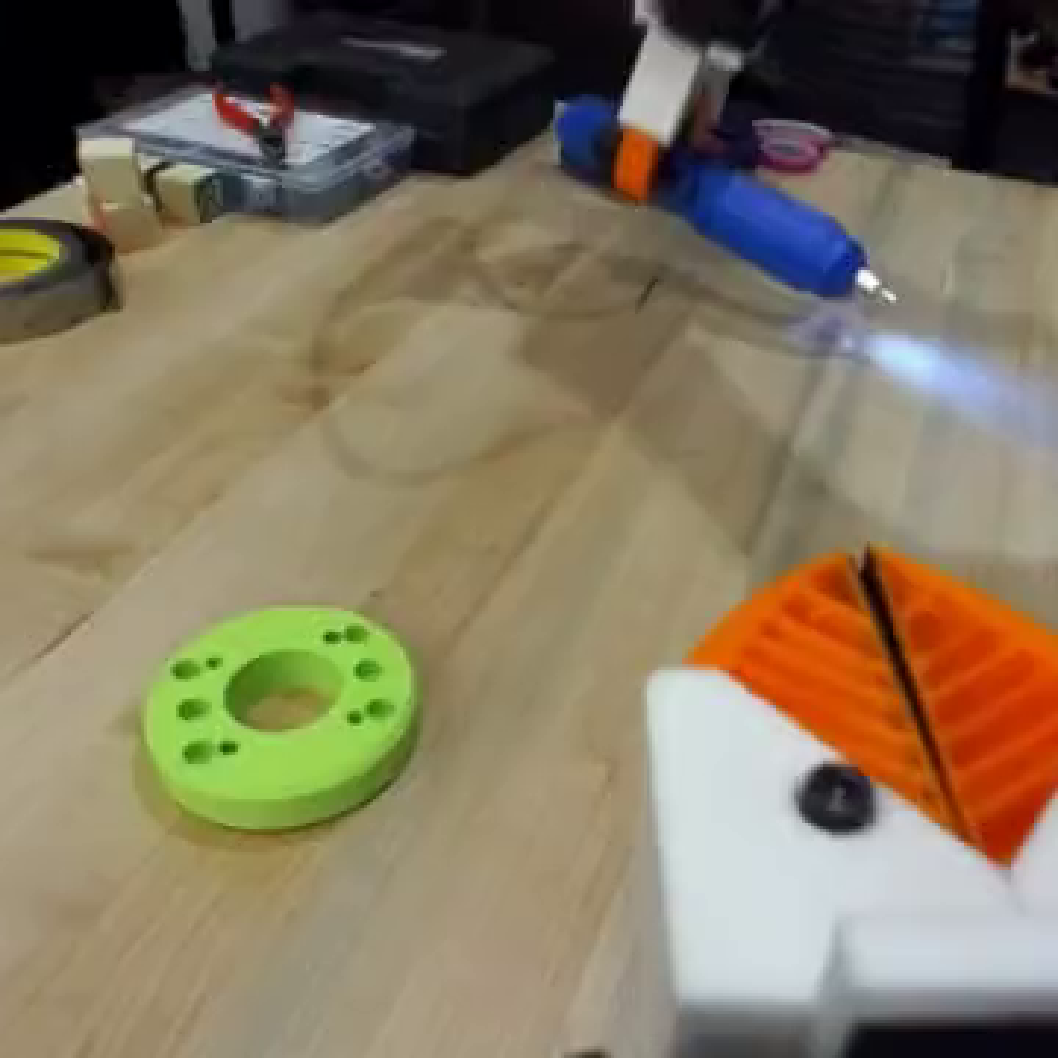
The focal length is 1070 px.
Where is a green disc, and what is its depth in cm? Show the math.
Position in the image: (254, 777)
Edges: (145, 718), (415, 718)
Span in pixels = 415 - 145 = 270 px
Real span ≈ 8.6 cm
Depth = focal length * real span / span in pixels = 1070 * 8.6 / 270 = 34.1 cm
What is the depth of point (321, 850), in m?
0.332
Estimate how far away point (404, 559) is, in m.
0.446
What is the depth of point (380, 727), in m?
0.346
